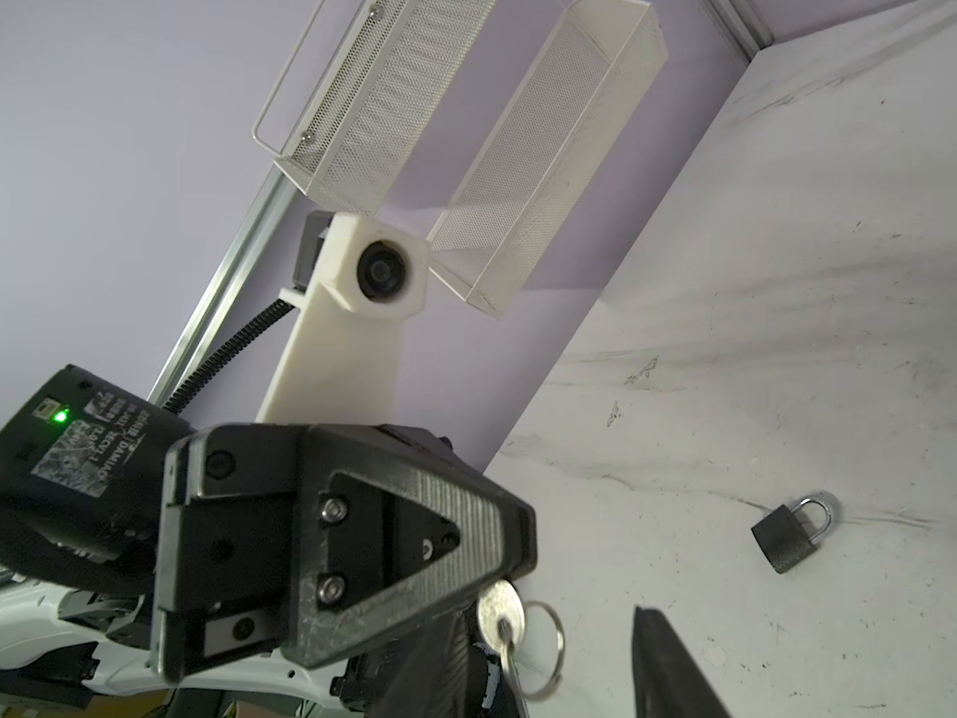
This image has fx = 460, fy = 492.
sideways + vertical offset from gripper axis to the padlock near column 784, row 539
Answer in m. 0.160 m to the right, 0.138 m down
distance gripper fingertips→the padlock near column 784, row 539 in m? about 0.263 m
